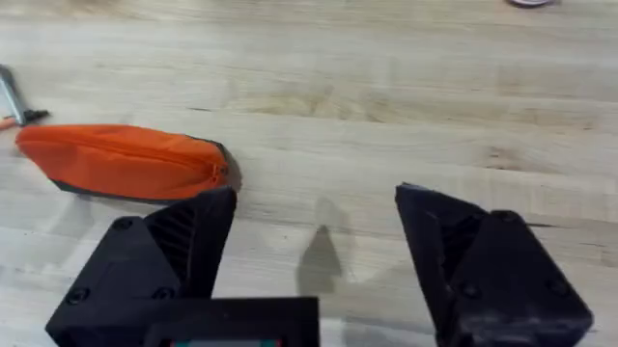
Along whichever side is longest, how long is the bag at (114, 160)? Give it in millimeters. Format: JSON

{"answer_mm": 227}

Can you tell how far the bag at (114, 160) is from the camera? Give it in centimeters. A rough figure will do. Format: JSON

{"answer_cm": 36}

